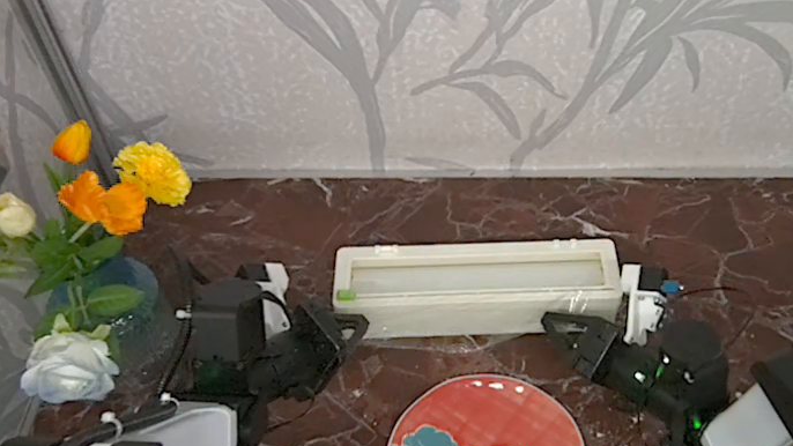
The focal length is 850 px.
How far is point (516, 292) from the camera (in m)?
1.014
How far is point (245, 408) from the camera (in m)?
0.720
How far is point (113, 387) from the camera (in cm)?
75.6
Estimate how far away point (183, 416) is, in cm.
64.3
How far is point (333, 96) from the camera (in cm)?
116.6
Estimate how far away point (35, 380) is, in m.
0.711
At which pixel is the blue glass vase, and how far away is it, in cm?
(121, 297), 80.4 cm
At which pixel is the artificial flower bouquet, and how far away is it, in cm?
(73, 363), 70.9 cm
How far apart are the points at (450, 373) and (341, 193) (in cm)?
34.4
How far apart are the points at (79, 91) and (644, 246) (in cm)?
77.8
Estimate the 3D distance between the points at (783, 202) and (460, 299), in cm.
50.9
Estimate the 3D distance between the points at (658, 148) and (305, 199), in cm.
51.5
